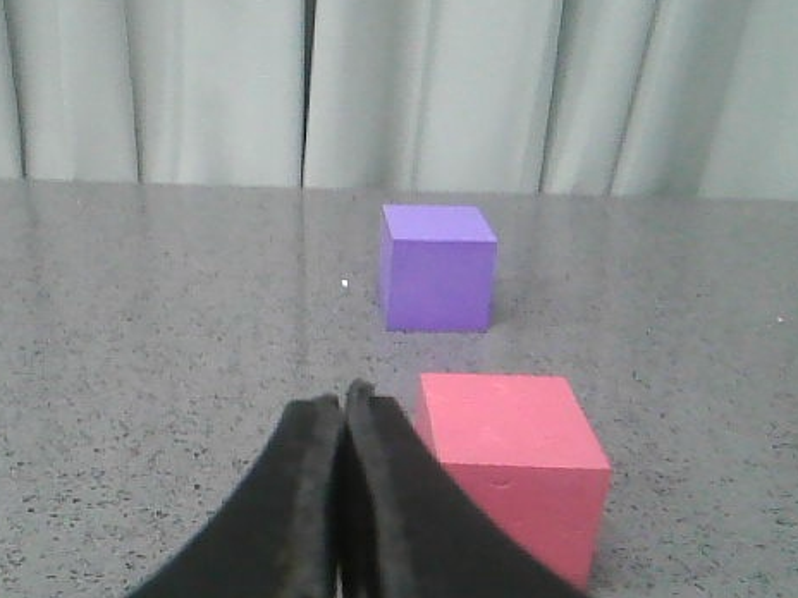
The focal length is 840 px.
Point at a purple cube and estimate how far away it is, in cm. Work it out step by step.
Position in the image: (435, 246)
Edges: (434, 331), (440, 205)
Apparent span = √((440 - 434)² + (331 - 205)²) = 126 px
Real span ≈ 7.9 cm
Distance = focal length × real span / apparent span = 840 × 7.9 / 126 = 52.7 cm
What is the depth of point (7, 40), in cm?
69.3
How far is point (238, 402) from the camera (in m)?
0.43
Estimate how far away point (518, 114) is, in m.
0.72
